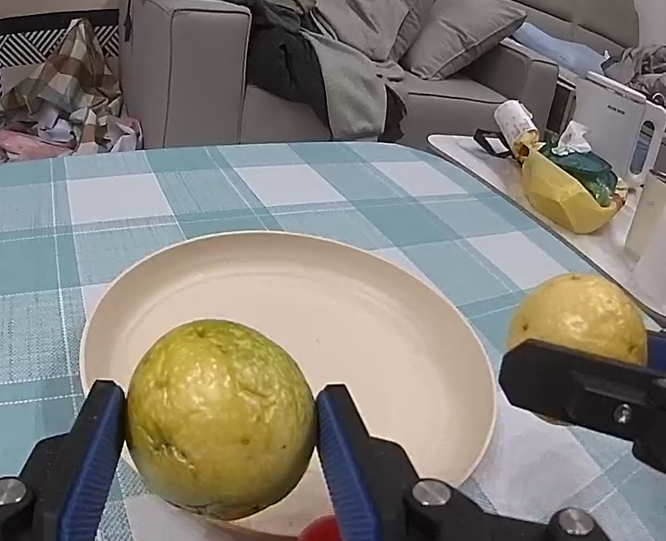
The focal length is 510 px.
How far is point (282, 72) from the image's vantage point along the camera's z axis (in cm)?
140.1

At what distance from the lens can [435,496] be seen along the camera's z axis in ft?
0.26

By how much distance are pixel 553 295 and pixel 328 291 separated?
222 millimetres

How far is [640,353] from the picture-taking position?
0.453 feet

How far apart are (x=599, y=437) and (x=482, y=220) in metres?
0.28

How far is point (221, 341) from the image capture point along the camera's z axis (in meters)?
0.12

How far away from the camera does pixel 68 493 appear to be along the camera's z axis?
0.230ft

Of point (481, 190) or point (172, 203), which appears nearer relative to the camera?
point (172, 203)

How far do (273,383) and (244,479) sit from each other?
2.4cm

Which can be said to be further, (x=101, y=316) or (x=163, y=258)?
(x=163, y=258)

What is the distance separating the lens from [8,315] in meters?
0.27

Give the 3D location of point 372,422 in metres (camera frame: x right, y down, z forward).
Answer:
(0.024, 0.081, 0.267)

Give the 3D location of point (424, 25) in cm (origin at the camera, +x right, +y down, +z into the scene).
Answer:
(42.4, -100.3, 192.8)

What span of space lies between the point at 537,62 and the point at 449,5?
1.471 ft

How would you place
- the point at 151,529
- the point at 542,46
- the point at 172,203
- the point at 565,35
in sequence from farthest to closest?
1. the point at 565,35
2. the point at 542,46
3. the point at 172,203
4. the point at 151,529

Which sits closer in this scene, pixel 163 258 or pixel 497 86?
pixel 163 258

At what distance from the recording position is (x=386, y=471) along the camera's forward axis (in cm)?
8.9

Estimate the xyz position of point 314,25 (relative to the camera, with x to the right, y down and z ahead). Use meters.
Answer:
(-0.035, -0.884, 1.697)

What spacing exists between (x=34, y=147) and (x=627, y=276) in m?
1.86

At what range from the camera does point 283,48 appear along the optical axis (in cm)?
139.0

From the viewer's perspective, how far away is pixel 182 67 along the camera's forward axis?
4.013 ft

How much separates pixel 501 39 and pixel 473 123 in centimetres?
47.4

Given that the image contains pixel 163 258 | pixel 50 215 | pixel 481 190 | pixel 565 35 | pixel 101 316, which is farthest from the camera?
pixel 565 35
